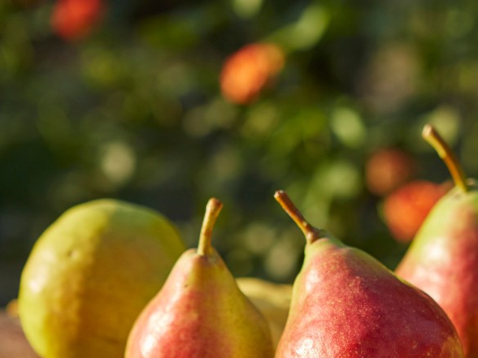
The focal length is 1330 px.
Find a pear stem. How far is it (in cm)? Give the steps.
Position in the image: (445, 156)
Edges: (425, 124), (467, 190)
Size in pixels = √((467 - 425)² + (190 - 124)²) = 78 px
True size ≈ 3.1 cm
Distance = focal length · true size / size in pixels = 1330 · 3.1 / 78 = 52.9 cm
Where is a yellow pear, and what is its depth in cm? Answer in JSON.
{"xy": [94, 282], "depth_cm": 55.6}
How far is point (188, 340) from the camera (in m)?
0.490
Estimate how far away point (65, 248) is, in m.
0.561
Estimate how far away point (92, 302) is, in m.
0.555
